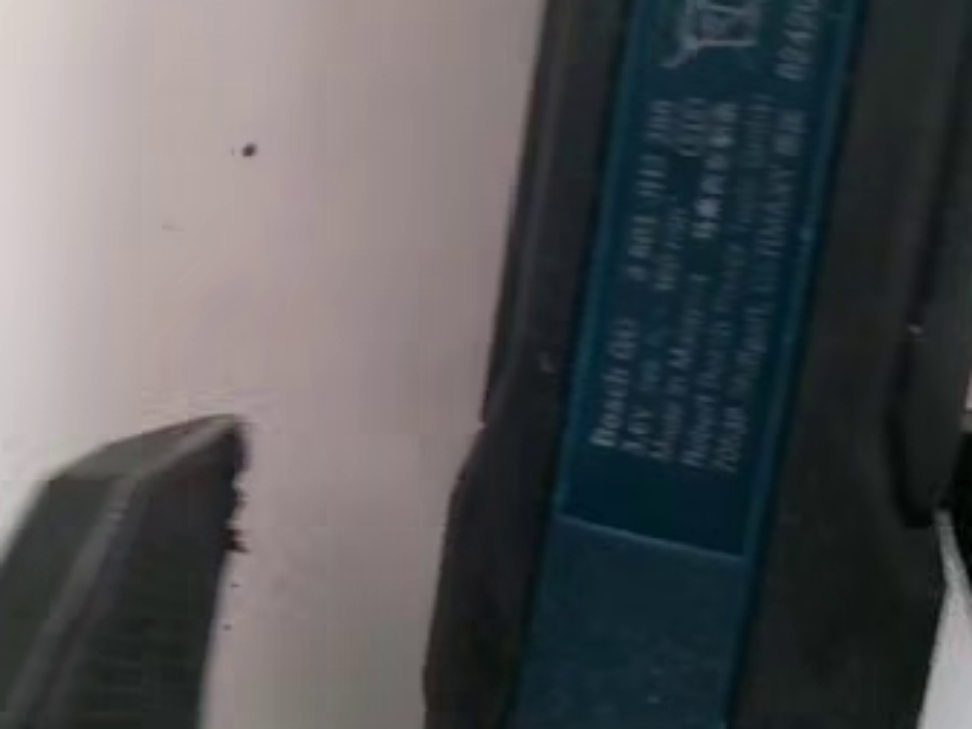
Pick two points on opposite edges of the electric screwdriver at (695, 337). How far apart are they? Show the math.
True span ~ 3.3 cm
Endpoints: (501, 303), (966, 386)
Span in the image = sqrt((966 - 501)**2 + (386 - 303)**2) = 472 px
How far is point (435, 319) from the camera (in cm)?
10.3
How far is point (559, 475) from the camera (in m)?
0.08
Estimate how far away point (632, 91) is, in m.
0.07
